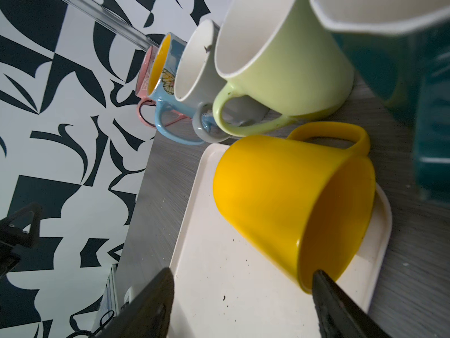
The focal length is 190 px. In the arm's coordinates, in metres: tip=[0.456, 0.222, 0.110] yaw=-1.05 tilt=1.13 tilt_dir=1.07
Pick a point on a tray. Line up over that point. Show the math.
Tray: pixel (236, 297)
Where the gripper would land: (329, 272)
Offset right in the image ≈ -0.114 m
Offset up in the image ≈ -0.029 m
Image right, in the arm's axes = (cos(yaw), sin(yaw)) = (cos(-1.05), sin(-1.05)) = (0.498, -0.867)
Image up, in the arm's axes = (-sin(yaw), cos(yaw)) = (0.867, 0.498)
Move = offset right · image right + offset up · image up = -0.114 · (0.498, -0.867) + (-0.029) · (0.867, 0.498) = (-0.082, 0.084) m
New position = tip + move = (0.456, 0.222) + (-0.082, 0.084) = (0.374, 0.306) m
Length of the move = √((-0.082)² + 0.084²) = 0.117 m
Already lined up (within 0.02 m)? 0.117 ≥ 0.02, so no
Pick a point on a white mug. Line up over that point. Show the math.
White mug: pixel (198, 81)
Where the gripper would land: (329, 272)
Offset right in the image ≈ -0.045 m
Offset up in the image ≈ 0.147 m
Image right, in the arm's axes = (cos(yaw), sin(yaw)) = (cos(-1.05), sin(-1.05)) = (0.498, -0.867)
Image up, in the arm's axes = (-sin(yaw), cos(yaw)) = (0.867, 0.498)
Move = offset right · image right + offset up · image up = -0.045 · (0.498, -0.867) + 0.147 · (0.867, 0.498) = (0.105, 0.112) m
New position = tip + move = (0.456, 0.222) + (0.105, 0.112) = (0.561, 0.334) m
Length of the move = √(0.105² + 0.112²) = 0.154 m
Already lined up (within 0.02 m)? 0.154 ≥ 0.02, so no
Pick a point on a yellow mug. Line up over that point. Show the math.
Yellow mug: pixel (294, 190)
Where the gripper would land: (329, 272)
Offset right in the image ≈ 0.027 m (as if seen from straight overhead; perspective puts the point's pixel left of the landing spot)
Offset up in the image ≈ 0.039 m
Image right, in the arm's axes = (cos(yaw), sin(yaw)) = (cos(-1.05), sin(-1.05)) = (0.498, -0.867)
Image up, in the arm's axes = (-sin(yaw), cos(yaw)) = (0.867, 0.498)
Move = offset right · image right + offset up · image up = 0.027 · (0.498, -0.867) + 0.039 · (0.867, 0.498) = (0.047, -0.004) m
New position = tip + move = (0.456, 0.222) + (0.047, -0.004) = (0.503, 0.218) m
Length of the move = √(0.047² + (-0.004)²) = 0.047 m
Already lined up (within 0.02 m)? 0.047 ≥ 0.02, so no
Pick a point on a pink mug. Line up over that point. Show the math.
Pink mug: pixel (150, 57)
Where the gripper would land: (329, 272)
Offset right in the image ≈ -0.183 m
Offset up in the image ≈ 0.290 m
Image right, in the arm's axes = (cos(yaw), sin(yaw)) = (cos(-1.05), sin(-1.05)) = (0.498, -0.867)
Image up, in the arm's axes = (-sin(yaw), cos(yaw)) = (0.867, 0.498)
Move = offset right · image right + offset up · image up = -0.183 · (0.498, -0.867) + 0.290 · (0.867, 0.498) = (0.160, 0.303) m
New position = tip + move = (0.456, 0.222) + (0.160, 0.303) = (0.616, 0.525) m
Length of the move = √(0.160² + 0.303²) = 0.343 m
Already lined up (within 0.02 m)? 0.343 ≥ 0.02, so no
